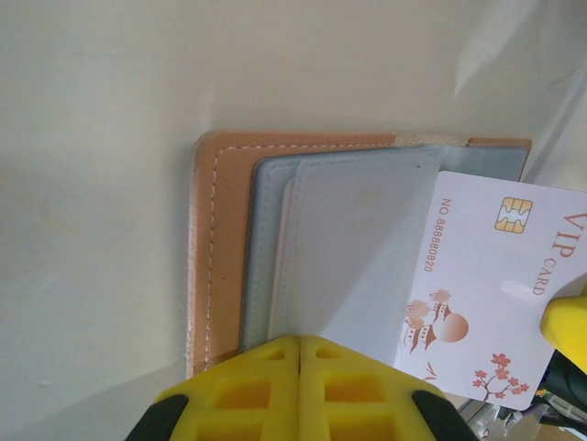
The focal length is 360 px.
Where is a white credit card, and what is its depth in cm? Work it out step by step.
Position in the image: (504, 243)
Endpoints: (416, 268), (549, 300)
Span in pixels = sqrt((549 - 416)^2 + (300 - 268)^2) = 137 px
Actual span ≈ 4.3 cm
Distance = focal length * actual span / span in pixels = 360 * 4.3 / 137 = 11.3 cm
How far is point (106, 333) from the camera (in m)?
0.068
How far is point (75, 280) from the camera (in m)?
0.062
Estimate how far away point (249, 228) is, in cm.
7.4
